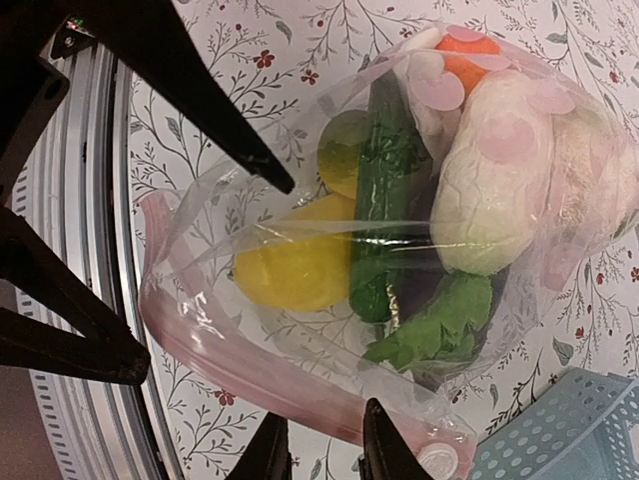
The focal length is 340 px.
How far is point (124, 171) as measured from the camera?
266mm

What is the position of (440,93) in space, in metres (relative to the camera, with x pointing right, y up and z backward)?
(0.058, 0.069, -0.147)

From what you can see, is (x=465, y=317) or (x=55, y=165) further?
(x=55, y=165)

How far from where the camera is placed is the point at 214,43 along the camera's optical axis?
274 millimetres

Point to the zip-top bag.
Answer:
(190, 249)

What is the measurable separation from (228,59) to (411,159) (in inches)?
8.41

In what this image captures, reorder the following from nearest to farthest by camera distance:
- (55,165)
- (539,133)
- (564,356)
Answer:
1. (539,133)
2. (564,356)
3. (55,165)

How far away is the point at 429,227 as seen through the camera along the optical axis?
0.464 ft

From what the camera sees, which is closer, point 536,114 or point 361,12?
point 536,114

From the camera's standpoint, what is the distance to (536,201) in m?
0.126

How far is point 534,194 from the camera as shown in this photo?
12.6 cm

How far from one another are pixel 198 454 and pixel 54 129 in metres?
0.350

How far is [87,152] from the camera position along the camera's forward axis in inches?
10.52

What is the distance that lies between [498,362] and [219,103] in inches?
11.03

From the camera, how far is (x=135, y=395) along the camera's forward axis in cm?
25.4

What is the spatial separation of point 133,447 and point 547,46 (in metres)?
0.580

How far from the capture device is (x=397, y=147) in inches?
6.18

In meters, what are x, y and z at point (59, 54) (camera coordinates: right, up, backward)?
(-0.301, 0.211, -0.272)
